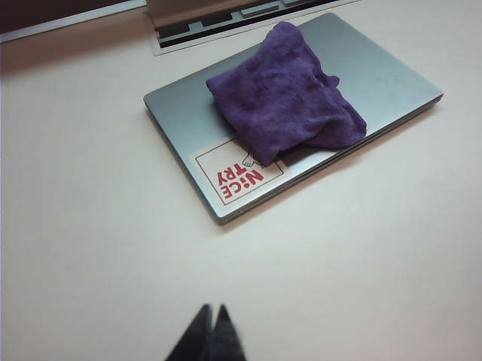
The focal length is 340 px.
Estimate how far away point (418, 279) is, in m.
0.328
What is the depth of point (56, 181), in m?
0.436
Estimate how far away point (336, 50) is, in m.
0.497
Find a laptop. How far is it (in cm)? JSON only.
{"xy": [384, 75], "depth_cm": 45.8}
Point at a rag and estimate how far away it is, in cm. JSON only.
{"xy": [285, 95], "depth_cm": 38.5}
